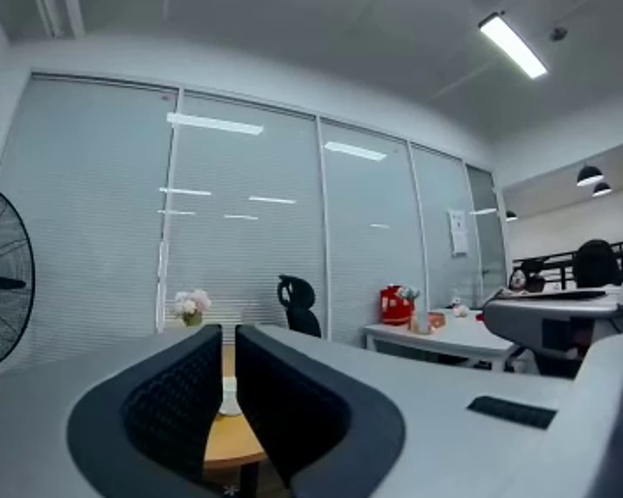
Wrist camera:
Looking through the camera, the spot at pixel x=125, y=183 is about 126.1 centimeters away.
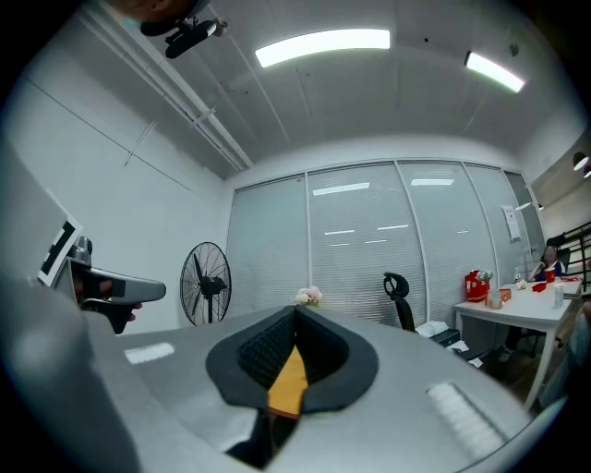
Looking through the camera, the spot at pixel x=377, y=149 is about 149.2 centimeters away.
